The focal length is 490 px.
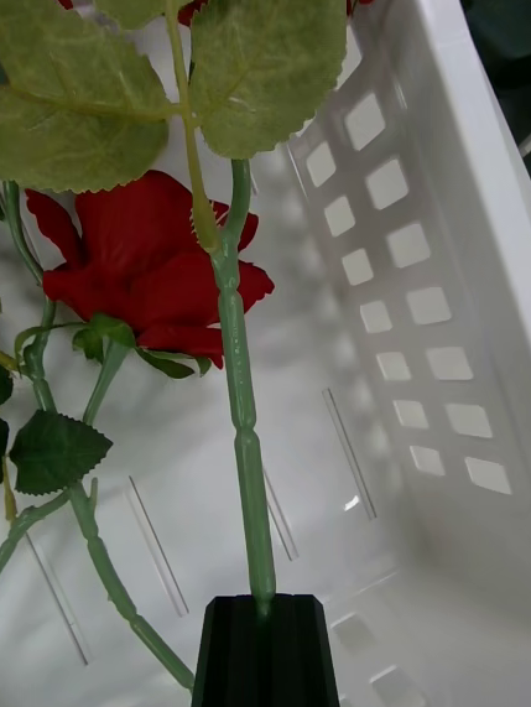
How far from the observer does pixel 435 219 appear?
17.9cm

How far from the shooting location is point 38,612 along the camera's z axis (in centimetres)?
21.2

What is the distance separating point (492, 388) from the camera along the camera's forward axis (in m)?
0.184

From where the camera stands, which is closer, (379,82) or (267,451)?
(379,82)

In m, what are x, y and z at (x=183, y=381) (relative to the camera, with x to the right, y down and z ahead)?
(-0.039, 0.014, 0.231)

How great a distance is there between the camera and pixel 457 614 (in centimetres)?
22.3

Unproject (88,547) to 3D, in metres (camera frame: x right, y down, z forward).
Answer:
(-0.080, 0.088, 0.216)

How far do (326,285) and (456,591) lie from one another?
16.4 cm

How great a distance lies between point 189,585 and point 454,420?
145mm

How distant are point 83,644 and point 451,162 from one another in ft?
0.823

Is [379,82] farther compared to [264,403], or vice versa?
[264,403]

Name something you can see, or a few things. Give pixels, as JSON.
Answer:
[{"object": "rose stem", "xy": [241, 404]}]

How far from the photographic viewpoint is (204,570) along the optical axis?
23.1cm

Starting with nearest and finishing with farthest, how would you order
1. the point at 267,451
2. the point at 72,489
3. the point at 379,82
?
1. the point at 379,82
2. the point at 72,489
3. the point at 267,451

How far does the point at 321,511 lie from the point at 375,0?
0.215 m

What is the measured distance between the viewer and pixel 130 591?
22.2 centimetres

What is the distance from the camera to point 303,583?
24.3 centimetres

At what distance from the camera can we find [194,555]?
230 millimetres
